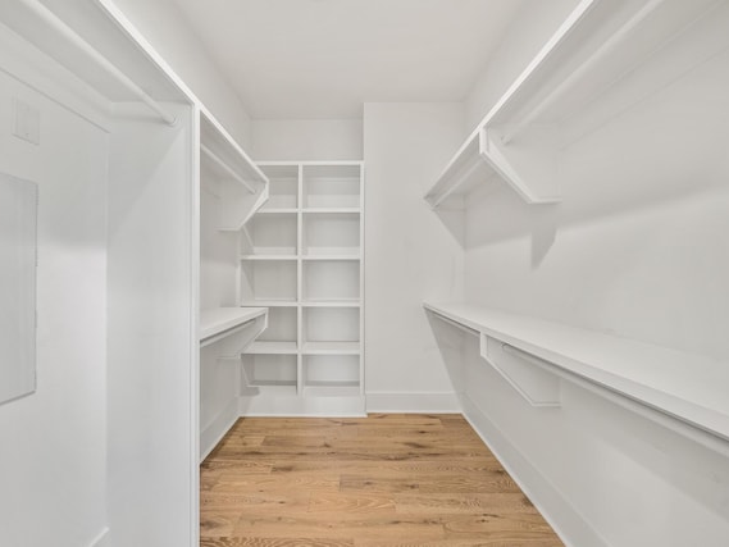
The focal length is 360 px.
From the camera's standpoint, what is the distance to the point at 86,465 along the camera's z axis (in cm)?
111

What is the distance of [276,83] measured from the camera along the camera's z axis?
7.92 ft

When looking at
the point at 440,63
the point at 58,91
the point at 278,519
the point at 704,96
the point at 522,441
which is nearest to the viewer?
the point at 704,96

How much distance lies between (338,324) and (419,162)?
140 centimetres

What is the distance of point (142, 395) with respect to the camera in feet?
3.74

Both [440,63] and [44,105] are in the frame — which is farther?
[440,63]

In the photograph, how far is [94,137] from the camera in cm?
112

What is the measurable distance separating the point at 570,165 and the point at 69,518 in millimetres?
1992

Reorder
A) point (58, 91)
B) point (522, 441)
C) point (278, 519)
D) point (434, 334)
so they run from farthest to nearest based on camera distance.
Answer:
point (434, 334) → point (522, 441) → point (278, 519) → point (58, 91)

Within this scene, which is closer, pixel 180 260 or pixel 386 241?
pixel 180 260

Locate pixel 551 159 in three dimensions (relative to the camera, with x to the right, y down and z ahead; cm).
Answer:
(71, -44, 139)

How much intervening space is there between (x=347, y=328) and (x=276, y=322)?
576 mm

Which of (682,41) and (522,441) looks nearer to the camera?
(682,41)

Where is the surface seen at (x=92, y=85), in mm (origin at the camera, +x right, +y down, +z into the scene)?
(-804, -557, 1048)

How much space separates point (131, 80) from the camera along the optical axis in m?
1.03

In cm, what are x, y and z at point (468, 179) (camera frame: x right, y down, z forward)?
(59, -54, 208)

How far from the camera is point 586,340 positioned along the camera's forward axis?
3.51 ft

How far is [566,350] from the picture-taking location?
0.91m

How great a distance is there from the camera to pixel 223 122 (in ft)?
7.50

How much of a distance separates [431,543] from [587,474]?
622 mm

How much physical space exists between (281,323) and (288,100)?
1.69 metres

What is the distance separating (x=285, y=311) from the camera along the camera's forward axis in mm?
2867

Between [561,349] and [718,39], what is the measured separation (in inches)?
29.9
